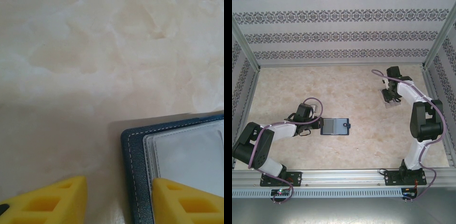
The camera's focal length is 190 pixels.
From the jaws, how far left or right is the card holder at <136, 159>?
right: 0.4 in
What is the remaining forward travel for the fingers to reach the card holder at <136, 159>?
approximately 0.6 in
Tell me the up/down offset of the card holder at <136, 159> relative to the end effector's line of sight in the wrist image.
up: 0.2 in
